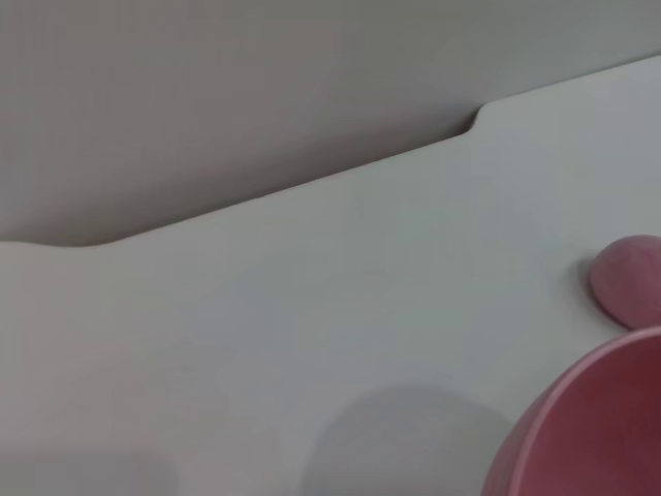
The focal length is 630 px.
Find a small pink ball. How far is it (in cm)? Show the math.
Location: (625, 273)
Opposite edges: (625, 238), (625, 324)
Apparent span = 324 - 238 = 86 px
Actual span ~ 5.5 cm
Distance = focal length * actual span / apparent span = 630 * 5.5 / 86 = 40.3 cm
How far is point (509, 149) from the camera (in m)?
0.505
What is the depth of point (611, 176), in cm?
51.7
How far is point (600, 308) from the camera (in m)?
0.407
